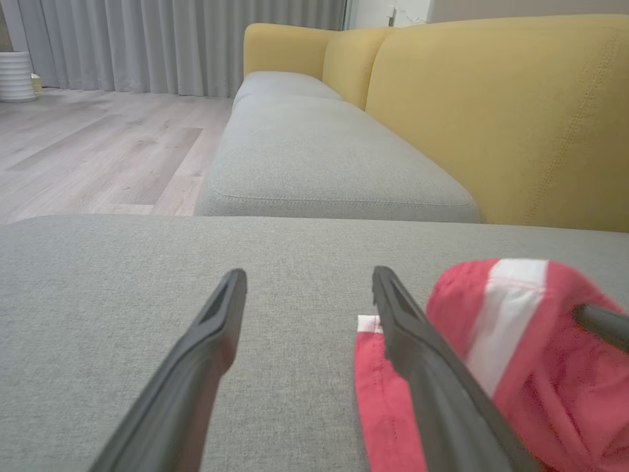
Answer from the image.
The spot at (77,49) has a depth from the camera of 305.3 cm.
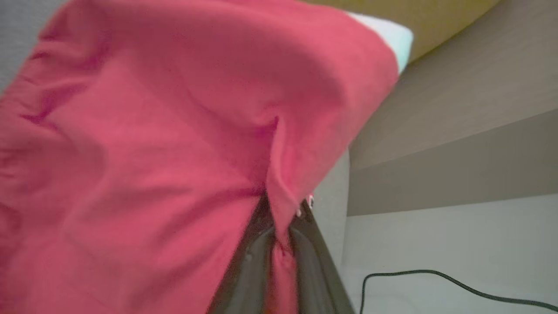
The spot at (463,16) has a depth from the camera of 26.5 cm.
